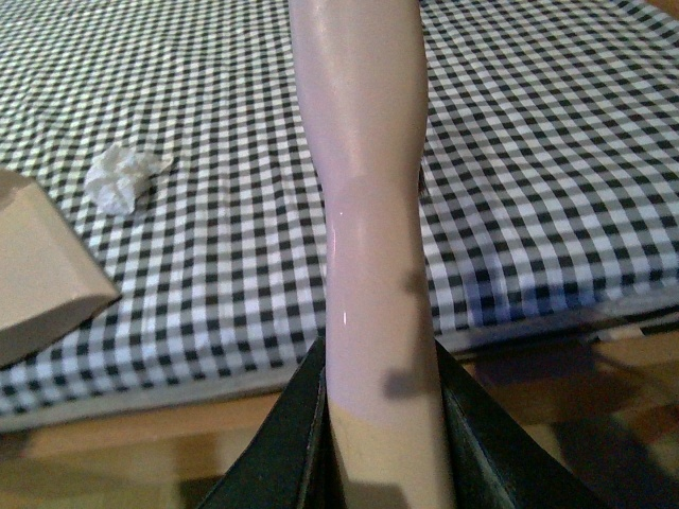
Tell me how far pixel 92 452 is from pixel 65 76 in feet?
1.69

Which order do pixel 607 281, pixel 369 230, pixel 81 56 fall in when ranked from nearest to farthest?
1. pixel 369 230
2. pixel 607 281
3. pixel 81 56

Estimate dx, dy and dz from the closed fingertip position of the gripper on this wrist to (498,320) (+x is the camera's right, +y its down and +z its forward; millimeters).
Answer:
(114, 25, 224)

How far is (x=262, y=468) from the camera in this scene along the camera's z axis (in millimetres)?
62

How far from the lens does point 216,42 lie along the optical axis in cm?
59.5

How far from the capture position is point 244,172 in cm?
42.2

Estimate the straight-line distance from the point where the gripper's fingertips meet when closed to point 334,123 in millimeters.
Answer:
56

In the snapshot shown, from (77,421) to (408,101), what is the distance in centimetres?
39.5

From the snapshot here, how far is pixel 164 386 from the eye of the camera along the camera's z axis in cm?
33.9

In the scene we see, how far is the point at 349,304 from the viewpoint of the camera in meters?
0.09

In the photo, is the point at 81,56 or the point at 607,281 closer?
the point at 607,281

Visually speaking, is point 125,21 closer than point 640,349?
No

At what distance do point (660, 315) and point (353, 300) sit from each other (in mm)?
369

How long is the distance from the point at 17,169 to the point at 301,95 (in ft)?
1.69

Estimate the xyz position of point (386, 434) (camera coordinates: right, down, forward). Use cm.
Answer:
(0.8, 3.1, 7.5)

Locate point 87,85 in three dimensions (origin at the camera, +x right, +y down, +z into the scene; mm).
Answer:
(-343, -237, 569)

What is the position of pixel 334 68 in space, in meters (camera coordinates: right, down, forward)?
(-0.001, -0.047, 0.104)

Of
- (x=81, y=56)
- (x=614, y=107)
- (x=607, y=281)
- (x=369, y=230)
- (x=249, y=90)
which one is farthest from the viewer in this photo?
(x=81, y=56)

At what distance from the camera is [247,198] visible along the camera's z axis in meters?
0.40

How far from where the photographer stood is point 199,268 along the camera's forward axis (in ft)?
1.17

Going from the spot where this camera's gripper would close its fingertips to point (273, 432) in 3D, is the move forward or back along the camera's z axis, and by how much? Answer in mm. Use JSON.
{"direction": "back", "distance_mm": 32}

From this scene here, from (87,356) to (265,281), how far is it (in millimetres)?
151

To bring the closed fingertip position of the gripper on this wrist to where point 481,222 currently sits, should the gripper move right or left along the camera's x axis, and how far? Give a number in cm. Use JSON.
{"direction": "right", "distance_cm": 10.7}

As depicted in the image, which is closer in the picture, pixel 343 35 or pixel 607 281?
pixel 343 35

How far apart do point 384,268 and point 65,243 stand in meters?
0.41

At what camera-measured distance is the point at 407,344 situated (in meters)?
0.08

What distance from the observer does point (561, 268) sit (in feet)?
1.03
